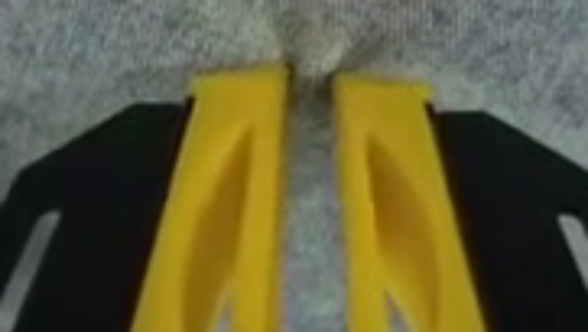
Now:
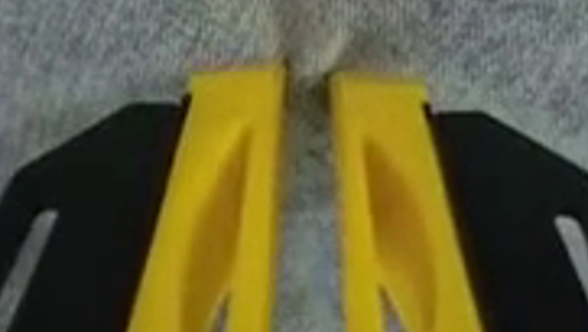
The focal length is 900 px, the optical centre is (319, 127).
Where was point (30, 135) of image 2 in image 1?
[35, 139]
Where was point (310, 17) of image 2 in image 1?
[311, 26]
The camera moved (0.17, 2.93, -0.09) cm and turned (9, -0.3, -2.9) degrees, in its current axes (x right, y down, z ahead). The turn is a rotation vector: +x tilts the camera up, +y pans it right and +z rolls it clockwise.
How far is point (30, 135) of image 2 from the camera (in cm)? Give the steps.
Match in image 1: (35, 139)
Lens distortion: too large to triangulate
Depth ~ 19.3 cm
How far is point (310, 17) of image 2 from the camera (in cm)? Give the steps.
Match in image 1: (311, 26)
Lens distortion: small
With the camera's turn undone = (311, 26) rotated by (-9, 0.3, 2.9) degrees = (317, 168)
Disparity in y = 168 - 17 = 151 px
Pixels from centre = 168 - 127 = 41 px
Depth = (focal length * move down - pixels from centre * move ahead) / disparity = (900 * 2.93 - 41 * (-0.09)) / 151 = (2637 - (-3.69)) / 151 = 2640.69 / 151 = 17.5 cm
